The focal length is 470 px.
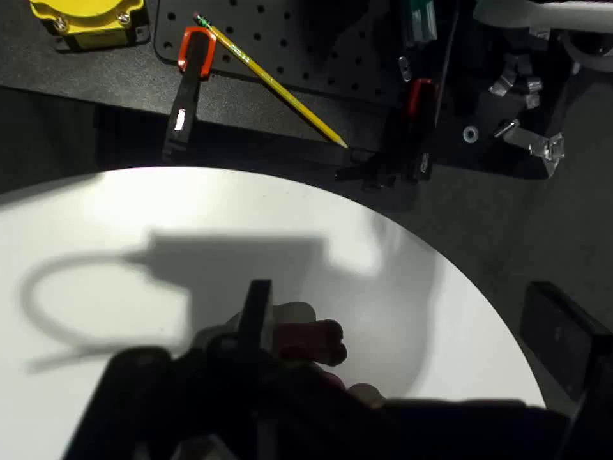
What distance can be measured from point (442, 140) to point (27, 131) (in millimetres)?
1118

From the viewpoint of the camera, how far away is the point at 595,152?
5.214ft

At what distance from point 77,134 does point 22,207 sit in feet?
2.939

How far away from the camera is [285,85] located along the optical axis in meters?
0.501

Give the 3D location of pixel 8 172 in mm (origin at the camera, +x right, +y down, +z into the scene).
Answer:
(-767, -147, 1218)

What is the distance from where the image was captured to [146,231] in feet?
1.573

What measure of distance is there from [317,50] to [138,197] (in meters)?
0.243

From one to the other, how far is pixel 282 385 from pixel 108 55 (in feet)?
1.536

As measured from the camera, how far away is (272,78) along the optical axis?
0.488 meters

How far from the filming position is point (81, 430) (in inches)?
3.40

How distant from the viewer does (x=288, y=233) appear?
0.517 m

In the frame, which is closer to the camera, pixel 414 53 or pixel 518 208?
pixel 414 53

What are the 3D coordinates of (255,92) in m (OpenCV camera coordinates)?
(-0.054, -0.146, 0.497)

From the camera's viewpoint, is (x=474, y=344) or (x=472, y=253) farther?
(x=472, y=253)

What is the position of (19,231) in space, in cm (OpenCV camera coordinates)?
(-27.3, 0.2, 44.9)

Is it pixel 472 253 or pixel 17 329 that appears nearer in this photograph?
pixel 17 329

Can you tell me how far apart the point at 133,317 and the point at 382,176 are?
1.022 feet

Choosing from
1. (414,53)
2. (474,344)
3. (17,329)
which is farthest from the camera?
(474,344)

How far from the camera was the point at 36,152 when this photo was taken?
123.0 centimetres

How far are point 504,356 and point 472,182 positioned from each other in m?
0.999

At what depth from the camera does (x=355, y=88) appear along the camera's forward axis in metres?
0.520

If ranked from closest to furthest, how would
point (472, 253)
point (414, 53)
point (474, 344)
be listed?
point (414, 53)
point (474, 344)
point (472, 253)

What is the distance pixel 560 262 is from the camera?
5.251 ft
